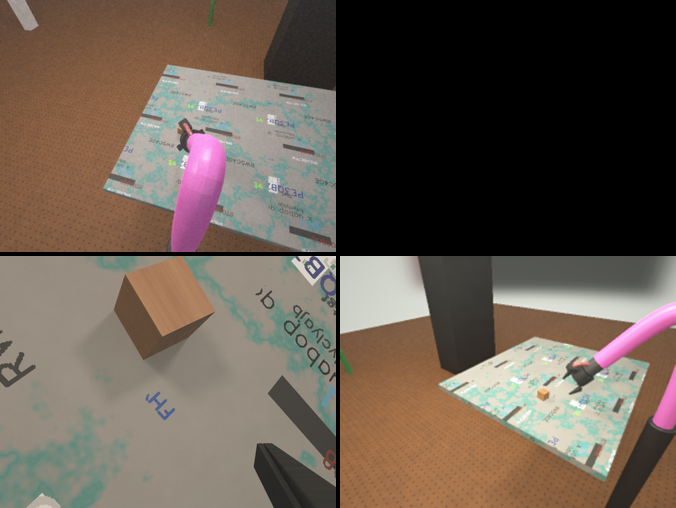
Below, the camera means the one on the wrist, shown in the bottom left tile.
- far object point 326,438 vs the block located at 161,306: Point 326,438.
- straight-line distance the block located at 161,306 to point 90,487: 102 mm.
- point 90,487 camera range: 142 mm.
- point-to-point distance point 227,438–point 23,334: 137 mm.
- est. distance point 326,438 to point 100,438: 168 mm.
